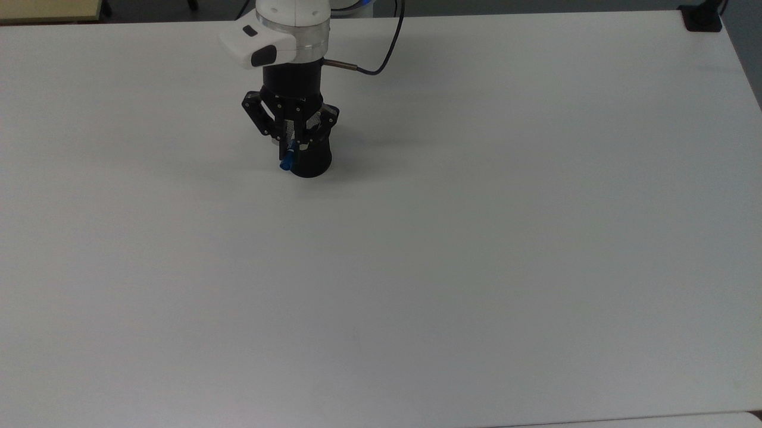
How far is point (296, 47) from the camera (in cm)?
62.0
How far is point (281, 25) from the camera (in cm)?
60.2
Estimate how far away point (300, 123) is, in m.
0.728
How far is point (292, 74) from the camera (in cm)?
65.4
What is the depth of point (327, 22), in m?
0.626
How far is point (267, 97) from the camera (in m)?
0.711
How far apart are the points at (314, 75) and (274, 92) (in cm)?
5.7
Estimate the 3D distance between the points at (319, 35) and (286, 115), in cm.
13.8
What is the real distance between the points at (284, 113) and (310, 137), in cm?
5.0
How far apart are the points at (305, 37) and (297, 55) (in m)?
0.025
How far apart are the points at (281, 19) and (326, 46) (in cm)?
7.3
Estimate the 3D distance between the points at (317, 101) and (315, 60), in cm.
6.0
